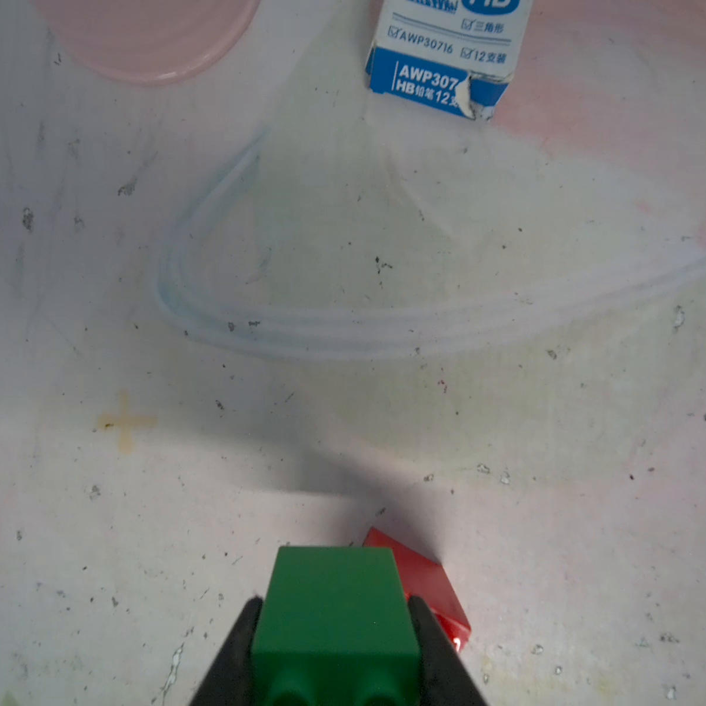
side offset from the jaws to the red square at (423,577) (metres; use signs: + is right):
0.032
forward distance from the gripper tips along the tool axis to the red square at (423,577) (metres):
0.034
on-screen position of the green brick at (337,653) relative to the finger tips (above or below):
below
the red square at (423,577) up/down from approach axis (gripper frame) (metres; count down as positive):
0.035
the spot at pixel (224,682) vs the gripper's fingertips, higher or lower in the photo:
lower
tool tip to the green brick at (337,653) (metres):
0.029
